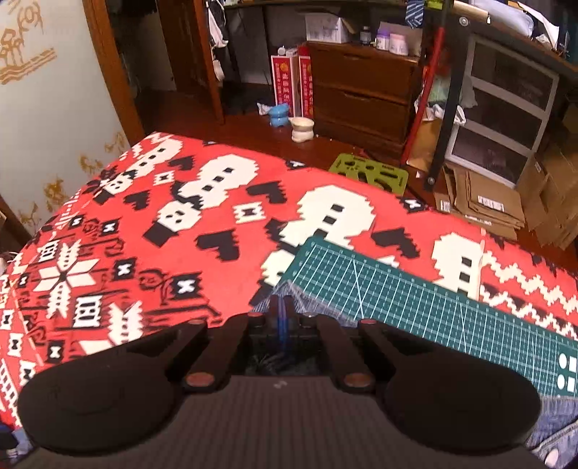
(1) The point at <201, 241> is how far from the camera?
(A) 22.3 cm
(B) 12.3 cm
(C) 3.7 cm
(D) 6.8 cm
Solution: A
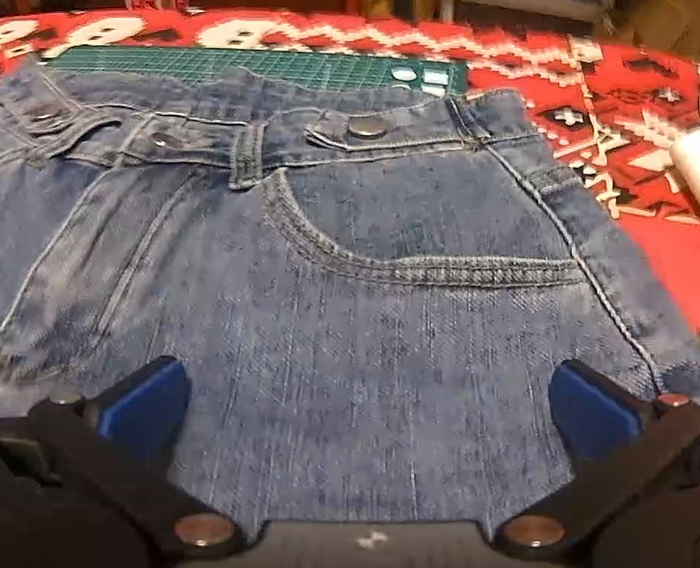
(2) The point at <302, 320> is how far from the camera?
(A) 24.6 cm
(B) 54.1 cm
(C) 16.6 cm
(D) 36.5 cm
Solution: C
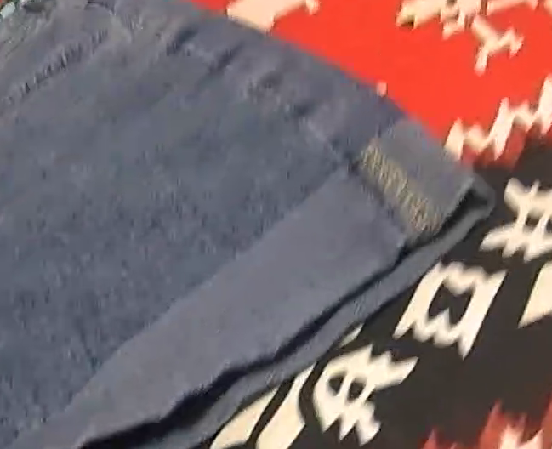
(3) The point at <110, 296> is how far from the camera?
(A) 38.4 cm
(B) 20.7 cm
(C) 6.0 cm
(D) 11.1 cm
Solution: B
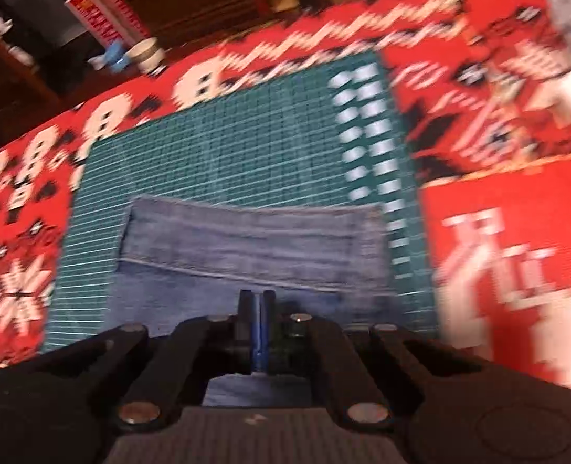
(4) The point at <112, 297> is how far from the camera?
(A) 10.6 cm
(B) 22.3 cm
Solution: B
